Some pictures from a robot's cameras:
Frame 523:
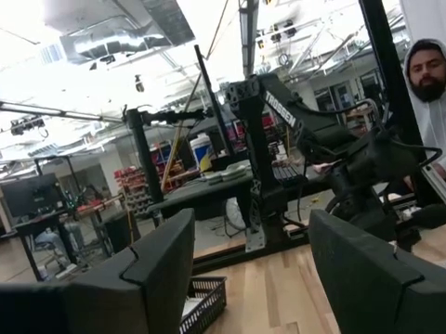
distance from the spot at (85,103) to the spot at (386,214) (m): 4.29
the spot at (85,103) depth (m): 4.05
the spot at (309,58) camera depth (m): 4.21
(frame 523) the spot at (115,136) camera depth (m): 4.33
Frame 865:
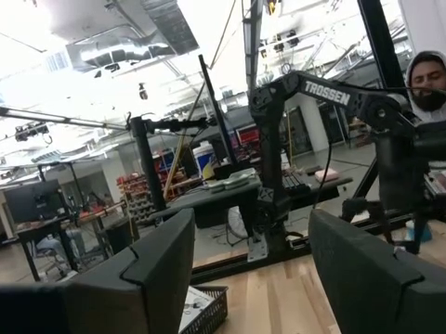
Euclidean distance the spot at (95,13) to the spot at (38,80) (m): 1.07
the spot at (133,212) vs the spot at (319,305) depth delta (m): 3.16
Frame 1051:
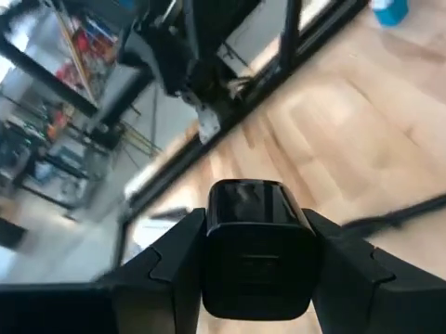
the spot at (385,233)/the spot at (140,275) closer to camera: spot at (140,275)
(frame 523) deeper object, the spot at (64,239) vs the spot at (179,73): spot at (179,73)
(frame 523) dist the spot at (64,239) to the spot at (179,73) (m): 2.58
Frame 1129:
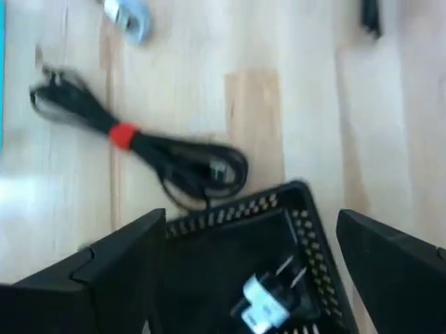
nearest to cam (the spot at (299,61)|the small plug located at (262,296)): small plug located at (262,296)
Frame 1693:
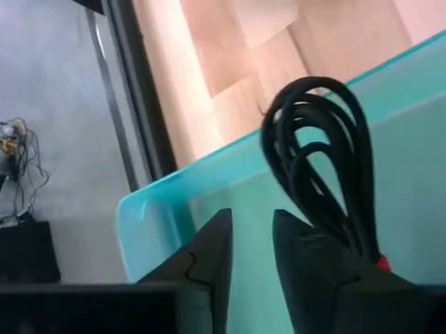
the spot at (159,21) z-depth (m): 0.27
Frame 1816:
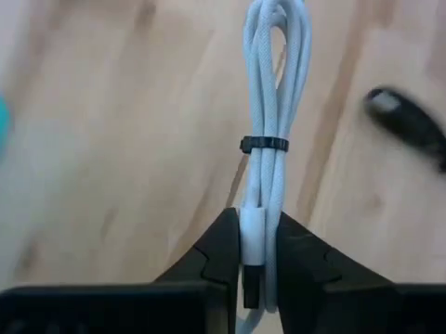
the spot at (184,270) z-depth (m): 0.06
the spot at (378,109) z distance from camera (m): 0.18
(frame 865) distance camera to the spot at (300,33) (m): 3.99
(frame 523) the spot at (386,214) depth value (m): 0.42
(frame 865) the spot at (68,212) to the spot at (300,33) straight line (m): 3.60
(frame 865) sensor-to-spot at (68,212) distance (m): 3.22
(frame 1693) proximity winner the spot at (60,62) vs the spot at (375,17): spot at (375,17)
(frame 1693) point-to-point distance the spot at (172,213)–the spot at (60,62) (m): 2.13
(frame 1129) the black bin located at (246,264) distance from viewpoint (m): 0.23
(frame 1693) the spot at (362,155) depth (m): 0.12
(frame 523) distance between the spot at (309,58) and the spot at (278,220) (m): 3.99
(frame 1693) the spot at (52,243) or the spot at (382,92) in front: spot at (382,92)
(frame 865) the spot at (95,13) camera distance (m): 2.66
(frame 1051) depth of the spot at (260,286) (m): 0.08
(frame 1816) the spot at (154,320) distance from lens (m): 0.04
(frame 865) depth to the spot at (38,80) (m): 3.18
